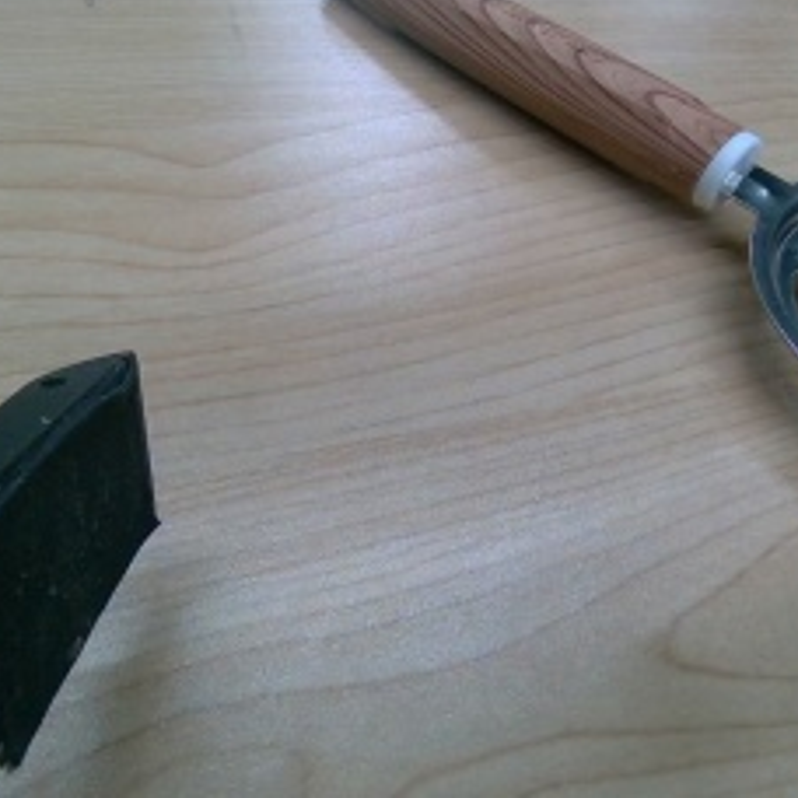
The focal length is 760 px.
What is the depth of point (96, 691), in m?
0.100
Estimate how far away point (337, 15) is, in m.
0.200
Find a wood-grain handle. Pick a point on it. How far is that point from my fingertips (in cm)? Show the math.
Where the fingertips would meet: pixel (474, 428), depth: about 11.4 cm
Wood-grain handle: pixel (561, 75), depth: about 16.7 cm
Ahead = object depth - fingertip depth = 16.7 - 11.4 = 5.3 cm
Right of the fingertips: about 2.4 cm
Down from the fingertips: about -7.4 cm
Total distance = sqrt(ahead^2 + right^2 + down^2) = sqrt(5.3^2 + 2.4^2 + (-7.4)^2) = 9.4 cm
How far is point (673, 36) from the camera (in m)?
0.214
